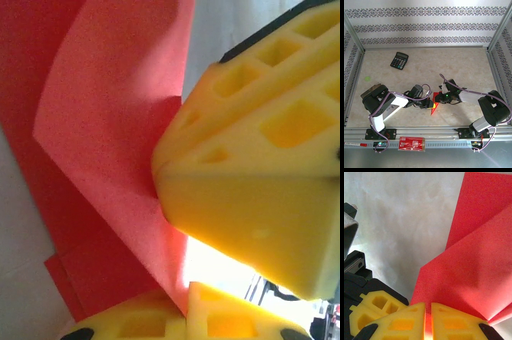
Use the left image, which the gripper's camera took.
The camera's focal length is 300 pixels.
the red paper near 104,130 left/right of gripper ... left
